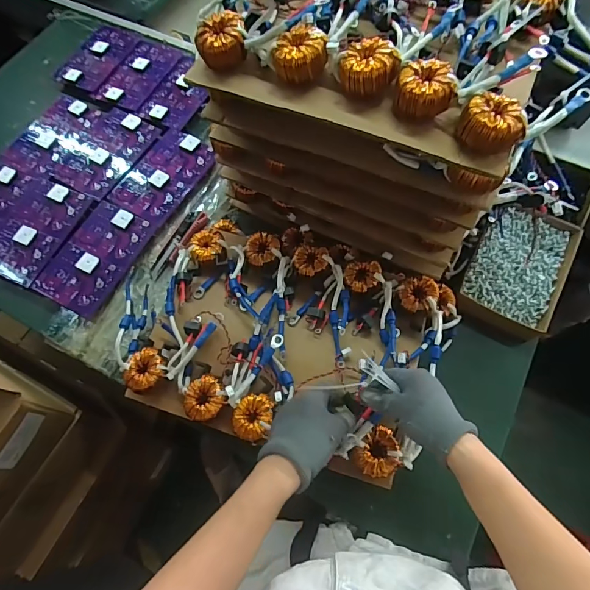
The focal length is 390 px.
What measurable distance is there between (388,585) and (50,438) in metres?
0.624

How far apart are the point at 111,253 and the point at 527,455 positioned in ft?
5.006

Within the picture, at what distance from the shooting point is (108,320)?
66.8cm

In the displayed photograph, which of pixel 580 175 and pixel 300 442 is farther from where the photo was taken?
pixel 580 175

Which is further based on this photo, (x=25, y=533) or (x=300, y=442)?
(x=25, y=533)

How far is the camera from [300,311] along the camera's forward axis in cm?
61.3

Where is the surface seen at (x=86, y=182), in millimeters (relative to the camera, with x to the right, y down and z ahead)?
(-402, -217, 757)

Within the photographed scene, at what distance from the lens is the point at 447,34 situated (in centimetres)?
46.6

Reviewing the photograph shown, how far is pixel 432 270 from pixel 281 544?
45.0 cm

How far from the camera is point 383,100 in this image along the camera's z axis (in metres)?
0.455

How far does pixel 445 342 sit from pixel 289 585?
0.423 m

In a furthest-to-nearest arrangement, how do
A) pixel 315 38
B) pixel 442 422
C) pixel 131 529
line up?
pixel 131 529 → pixel 315 38 → pixel 442 422

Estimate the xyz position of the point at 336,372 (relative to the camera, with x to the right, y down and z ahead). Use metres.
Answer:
(0.058, 0.110, 0.555)

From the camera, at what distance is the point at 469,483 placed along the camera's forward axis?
1.229 feet

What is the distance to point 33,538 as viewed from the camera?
78.9 cm

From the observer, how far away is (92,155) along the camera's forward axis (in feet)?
2.547

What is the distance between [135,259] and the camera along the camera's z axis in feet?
2.286

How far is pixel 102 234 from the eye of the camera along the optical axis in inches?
27.75

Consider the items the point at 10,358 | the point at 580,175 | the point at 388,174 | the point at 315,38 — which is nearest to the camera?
the point at 315,38

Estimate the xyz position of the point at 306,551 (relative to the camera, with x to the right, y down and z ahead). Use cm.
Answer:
(1.4, 29.5, 45.2)

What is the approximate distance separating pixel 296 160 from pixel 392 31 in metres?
0.187

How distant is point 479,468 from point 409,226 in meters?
0.320
